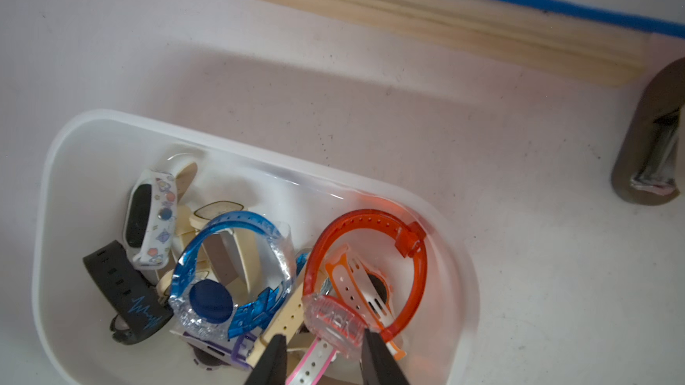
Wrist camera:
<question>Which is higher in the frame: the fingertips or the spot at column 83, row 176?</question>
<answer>In the frame, the spot at column 83, row 176 appears higher than the fingertips.</answer>
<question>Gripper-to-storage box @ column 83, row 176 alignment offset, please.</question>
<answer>Approximately 6.8 inches to the left and 0.8 inches up.</answer>
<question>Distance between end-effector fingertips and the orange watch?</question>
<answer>Distance is 1.6 inches.</answer>
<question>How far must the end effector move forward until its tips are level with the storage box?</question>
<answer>About 4.1 inches, forward only.</answer>
